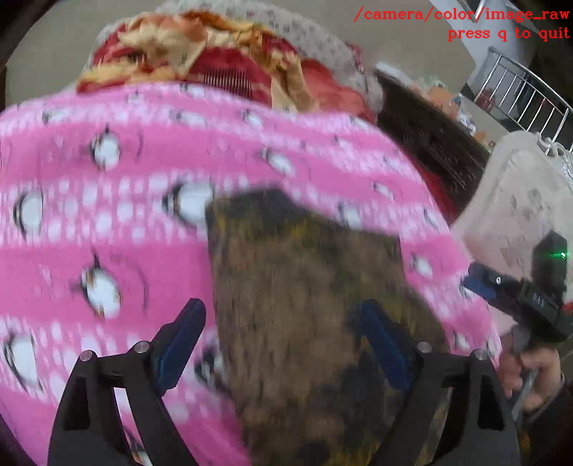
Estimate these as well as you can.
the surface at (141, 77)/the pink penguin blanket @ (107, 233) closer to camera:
the pink penguin blanket @ (107, 233)
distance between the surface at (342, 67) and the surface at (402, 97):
0.420 m
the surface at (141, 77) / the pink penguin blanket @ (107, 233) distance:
0.322 m
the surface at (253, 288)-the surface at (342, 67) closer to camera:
the surface at (253, 288)
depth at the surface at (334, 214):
0.242 m
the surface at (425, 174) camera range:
0.594 m
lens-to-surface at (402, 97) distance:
0.884 m
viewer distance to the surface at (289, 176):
0.226 m
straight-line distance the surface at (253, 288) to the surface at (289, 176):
0.127 m
